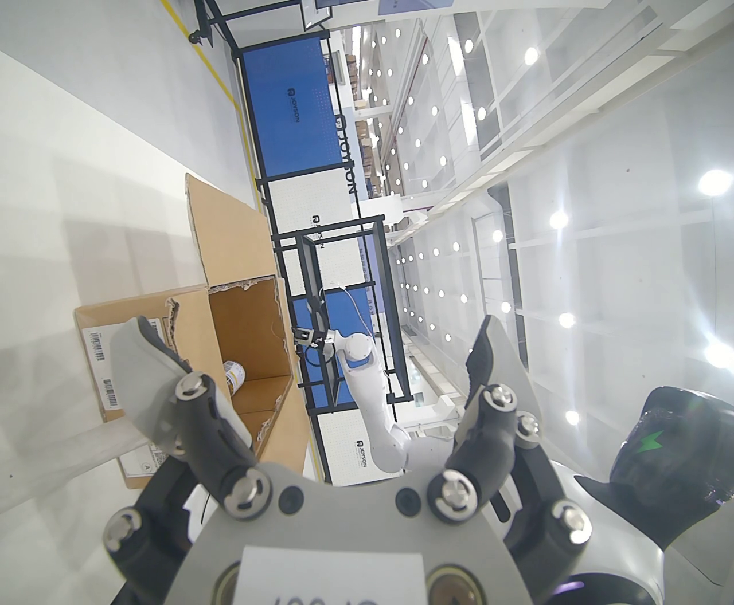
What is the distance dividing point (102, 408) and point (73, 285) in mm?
150

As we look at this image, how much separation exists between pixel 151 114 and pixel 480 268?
563.9 cm

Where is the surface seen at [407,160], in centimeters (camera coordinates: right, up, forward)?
(132.9, 346.2, 634.9)

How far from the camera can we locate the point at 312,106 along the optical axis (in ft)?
10.346

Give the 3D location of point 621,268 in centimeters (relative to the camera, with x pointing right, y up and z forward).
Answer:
(365.5, 52.4, 349.4)

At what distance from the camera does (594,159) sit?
354.6 cm

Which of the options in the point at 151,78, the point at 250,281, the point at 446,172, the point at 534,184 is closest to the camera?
the point at 250,281

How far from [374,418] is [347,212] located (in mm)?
2942

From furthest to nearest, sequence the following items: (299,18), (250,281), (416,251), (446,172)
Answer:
(416,251)
(446,172)
(299,18)
(250,281)

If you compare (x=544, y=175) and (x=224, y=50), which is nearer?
(x=224, y=50)

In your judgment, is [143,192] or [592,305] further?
[592,305]

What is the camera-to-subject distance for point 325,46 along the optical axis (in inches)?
121.18

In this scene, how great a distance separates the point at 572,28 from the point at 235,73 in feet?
13.494

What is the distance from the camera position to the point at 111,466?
312 millimetres

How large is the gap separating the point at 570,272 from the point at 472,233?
2016 mm

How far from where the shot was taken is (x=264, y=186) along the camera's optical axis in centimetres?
327.9

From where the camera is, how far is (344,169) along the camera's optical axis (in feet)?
10.584

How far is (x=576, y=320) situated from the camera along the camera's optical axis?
162.06 inches

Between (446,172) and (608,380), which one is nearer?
(608,380)

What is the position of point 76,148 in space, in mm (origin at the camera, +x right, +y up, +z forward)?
(-351, 204, 319)

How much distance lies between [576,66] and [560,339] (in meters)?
3.810

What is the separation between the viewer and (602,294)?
12.282ft

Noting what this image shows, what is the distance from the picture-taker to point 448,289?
259.80 inches
